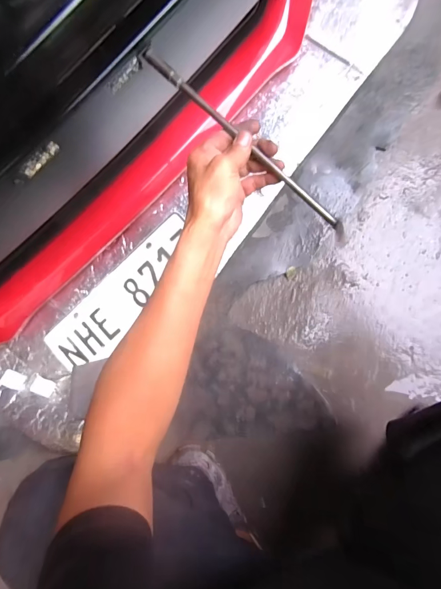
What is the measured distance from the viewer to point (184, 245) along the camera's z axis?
13.79 inches

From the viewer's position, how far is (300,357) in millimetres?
668

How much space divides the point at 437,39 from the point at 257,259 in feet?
1.777

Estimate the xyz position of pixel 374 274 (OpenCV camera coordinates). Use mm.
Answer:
(299, -38, 655)

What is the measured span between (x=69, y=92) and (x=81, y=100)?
19 millimetres

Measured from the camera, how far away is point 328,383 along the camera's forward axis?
25.95 inches

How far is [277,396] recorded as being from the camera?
664mm

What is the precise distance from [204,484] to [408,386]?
16.26 inches

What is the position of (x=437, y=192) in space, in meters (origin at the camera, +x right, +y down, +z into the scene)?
(0.421, -0.197, 0.654)

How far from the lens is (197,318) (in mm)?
368

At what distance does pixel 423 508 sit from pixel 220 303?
0.453m

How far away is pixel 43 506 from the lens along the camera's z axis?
0.315 meters

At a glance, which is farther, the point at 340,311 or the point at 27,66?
the point at 340,311

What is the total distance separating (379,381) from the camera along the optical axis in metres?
0.645

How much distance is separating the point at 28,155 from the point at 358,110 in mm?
604

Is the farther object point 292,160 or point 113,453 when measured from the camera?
point 292,160

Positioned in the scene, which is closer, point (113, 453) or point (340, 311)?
point (113, 453)

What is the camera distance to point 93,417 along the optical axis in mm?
319

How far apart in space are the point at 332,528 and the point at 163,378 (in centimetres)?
48.0

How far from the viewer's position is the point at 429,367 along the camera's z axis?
24.91 inches

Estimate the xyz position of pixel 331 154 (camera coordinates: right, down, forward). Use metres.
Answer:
(0.218, -0.277, 0.667)
